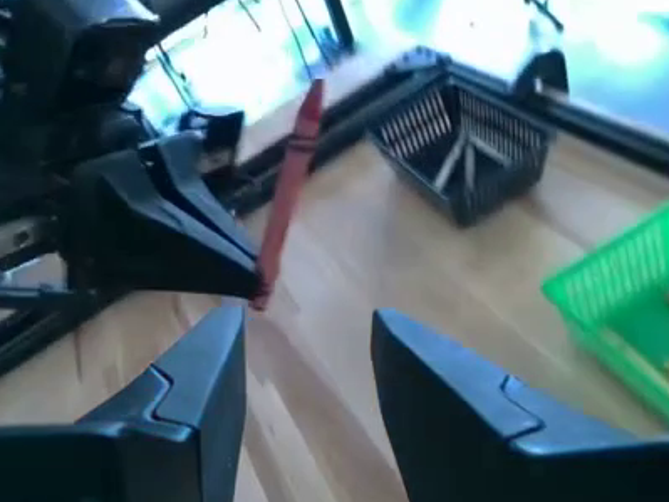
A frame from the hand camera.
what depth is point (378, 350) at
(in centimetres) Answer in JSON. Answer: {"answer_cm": 10.5}
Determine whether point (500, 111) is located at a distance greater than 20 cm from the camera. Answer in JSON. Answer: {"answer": true}
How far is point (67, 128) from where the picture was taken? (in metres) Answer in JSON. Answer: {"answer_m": 0.214}
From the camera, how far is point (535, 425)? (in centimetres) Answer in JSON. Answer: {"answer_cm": 6.6}
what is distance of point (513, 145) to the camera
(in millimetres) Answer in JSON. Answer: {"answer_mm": 526}
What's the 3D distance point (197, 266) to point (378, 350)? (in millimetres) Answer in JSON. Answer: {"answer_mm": 122}
